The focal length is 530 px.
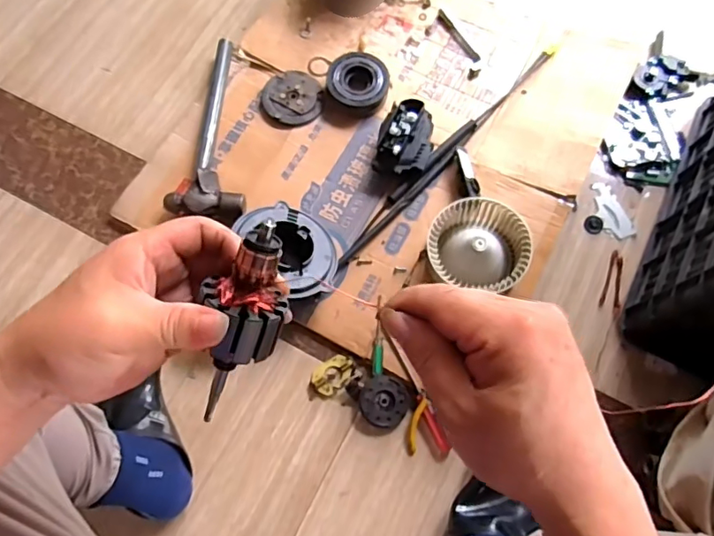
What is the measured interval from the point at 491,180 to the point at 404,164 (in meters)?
0.15

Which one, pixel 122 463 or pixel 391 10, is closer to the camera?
pixel 122 463

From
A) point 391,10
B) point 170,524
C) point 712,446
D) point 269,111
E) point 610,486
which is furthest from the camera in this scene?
point 391,10

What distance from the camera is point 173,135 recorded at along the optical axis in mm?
881

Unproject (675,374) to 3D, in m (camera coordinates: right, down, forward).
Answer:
(0.458, 0.153, 0.757)

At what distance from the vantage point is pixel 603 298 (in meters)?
0.82

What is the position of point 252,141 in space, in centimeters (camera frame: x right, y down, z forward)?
(-17.5, -21.1, 87.8)

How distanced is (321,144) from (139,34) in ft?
1.39

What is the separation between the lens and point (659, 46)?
0.94m

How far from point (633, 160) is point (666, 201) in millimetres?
85

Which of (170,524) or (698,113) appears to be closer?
(170,524)

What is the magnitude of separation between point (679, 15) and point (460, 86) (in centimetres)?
44.8

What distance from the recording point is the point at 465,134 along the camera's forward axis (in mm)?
862

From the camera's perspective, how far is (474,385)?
0.23 meters

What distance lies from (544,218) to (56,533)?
72.5cm

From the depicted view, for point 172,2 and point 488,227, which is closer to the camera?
point 488,227

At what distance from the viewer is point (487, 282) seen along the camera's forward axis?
0.74 metres

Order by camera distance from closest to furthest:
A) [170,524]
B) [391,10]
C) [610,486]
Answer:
[610,486] → [170,524] → [391,10]

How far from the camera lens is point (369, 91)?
88.4 centimetres

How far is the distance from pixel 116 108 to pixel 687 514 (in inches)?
40.61

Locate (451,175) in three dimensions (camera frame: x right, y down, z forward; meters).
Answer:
(0.152, -0.149, 0.848)

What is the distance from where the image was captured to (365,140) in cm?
88.7

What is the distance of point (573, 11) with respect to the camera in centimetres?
98.6
